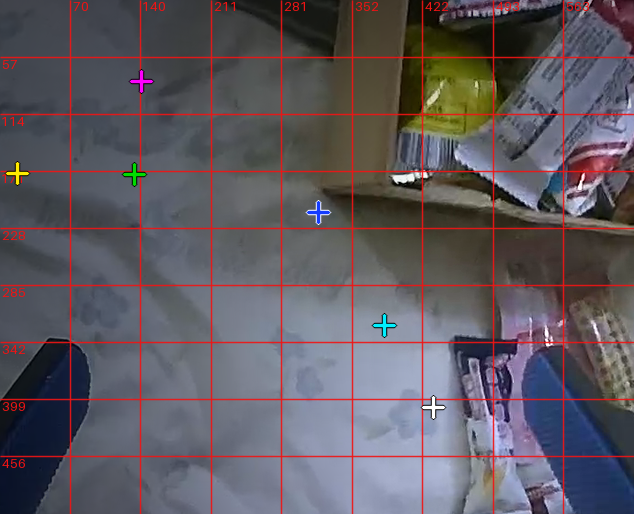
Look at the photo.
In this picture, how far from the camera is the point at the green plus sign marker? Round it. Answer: The depth is 9 in.
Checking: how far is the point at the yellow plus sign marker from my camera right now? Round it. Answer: It's about 9 in away.
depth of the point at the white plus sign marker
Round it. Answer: I'd say 9 in.
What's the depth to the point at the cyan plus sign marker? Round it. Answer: Around 10 in.
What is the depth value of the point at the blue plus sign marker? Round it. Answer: That's 10 in.
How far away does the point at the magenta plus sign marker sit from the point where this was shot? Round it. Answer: I'd estimate 10 in.
